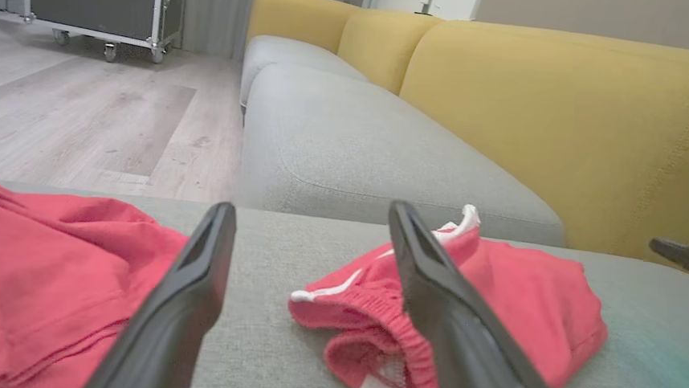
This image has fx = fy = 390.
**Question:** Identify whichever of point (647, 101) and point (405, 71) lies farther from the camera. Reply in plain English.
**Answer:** Between point (647, 101) and point (405, 71), the greater distance from the camera belongs to point (405, 71).

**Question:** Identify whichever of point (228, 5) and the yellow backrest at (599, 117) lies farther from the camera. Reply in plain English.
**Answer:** Between point (228, 5) and the yellow backrest at (599, 117), the greater distance from the camera belongs to point (228, 5).

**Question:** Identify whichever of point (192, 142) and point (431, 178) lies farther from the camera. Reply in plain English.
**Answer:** Between point (192, 142) and point (431, 178), the greater distance from the camera belongs to point (192, 142).

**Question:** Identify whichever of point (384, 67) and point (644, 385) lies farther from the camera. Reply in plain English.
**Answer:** Between point (384, 67) and point (644, 385), the greater distance from the camera belongs to point (384, 67).

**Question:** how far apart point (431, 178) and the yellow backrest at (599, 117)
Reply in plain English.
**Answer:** Point (431, 178) and the yellow backrest at (599, 117) sit about 14.7 inches from each other.

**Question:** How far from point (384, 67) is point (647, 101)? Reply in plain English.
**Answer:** Point (647, 101) and point (384, 67) are 47.5 inches apart.

